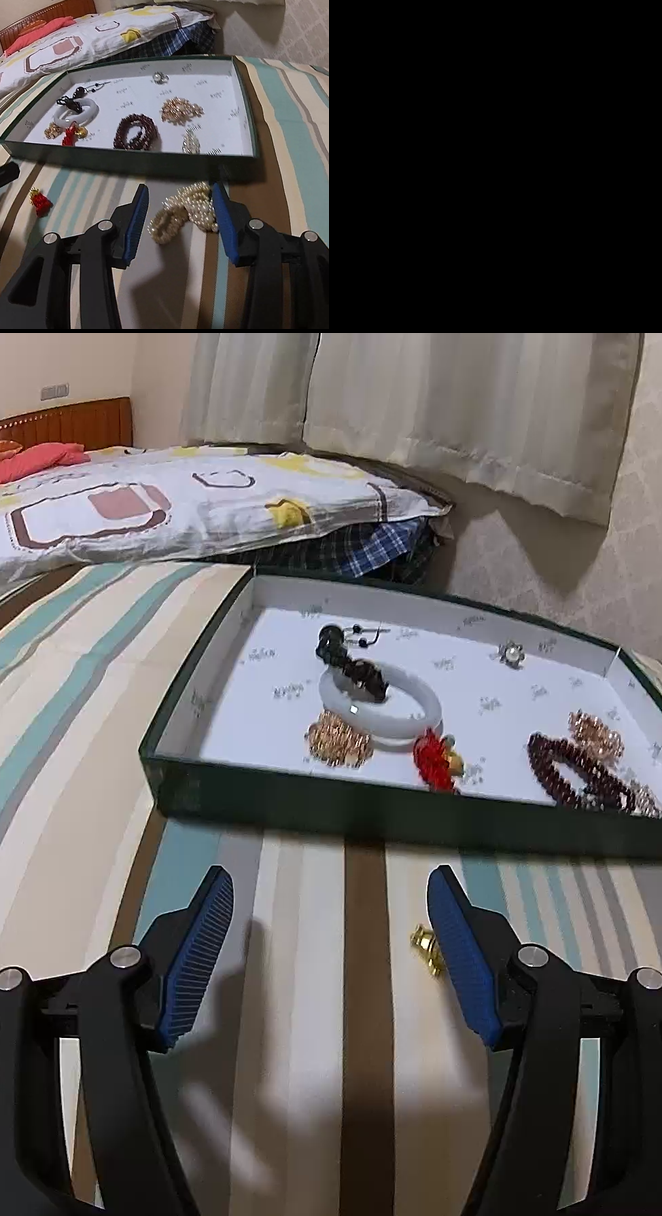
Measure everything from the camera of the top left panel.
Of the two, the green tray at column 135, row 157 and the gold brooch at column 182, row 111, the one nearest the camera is the green tray.
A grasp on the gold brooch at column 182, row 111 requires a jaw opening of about 4.7 centimeters.
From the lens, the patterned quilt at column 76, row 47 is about 61.0 centimeters away.
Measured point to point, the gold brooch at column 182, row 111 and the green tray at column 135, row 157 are 9.3 centimeters apart.
